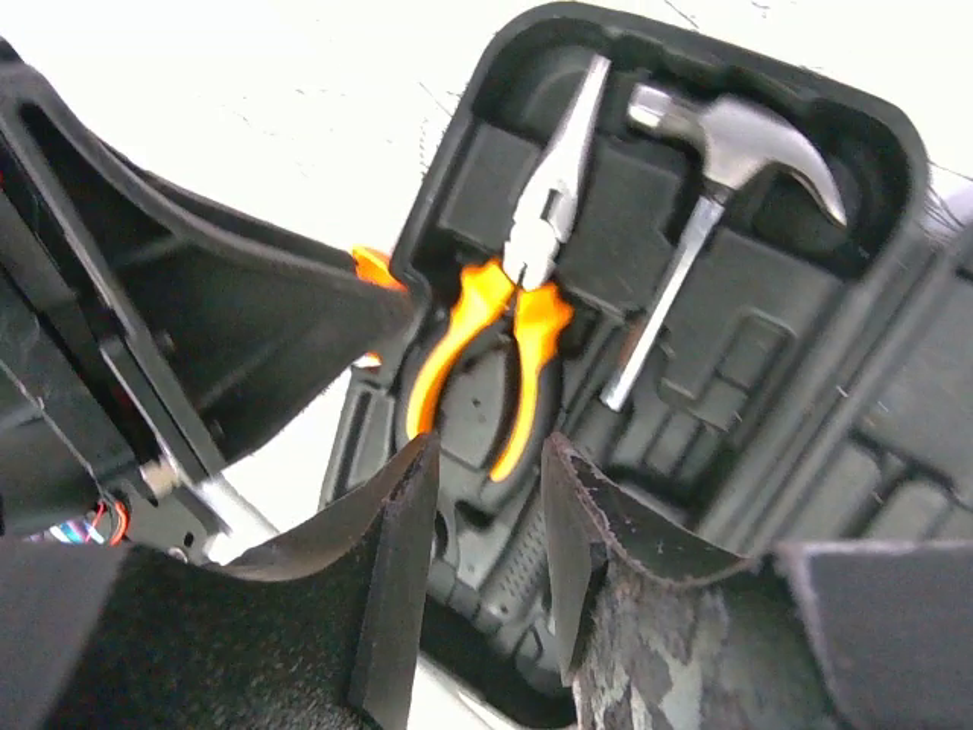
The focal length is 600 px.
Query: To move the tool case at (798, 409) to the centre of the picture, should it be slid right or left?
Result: Left
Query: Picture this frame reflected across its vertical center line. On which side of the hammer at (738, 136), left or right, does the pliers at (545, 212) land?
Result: Right
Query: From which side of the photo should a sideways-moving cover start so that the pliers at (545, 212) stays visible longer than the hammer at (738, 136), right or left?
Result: Right
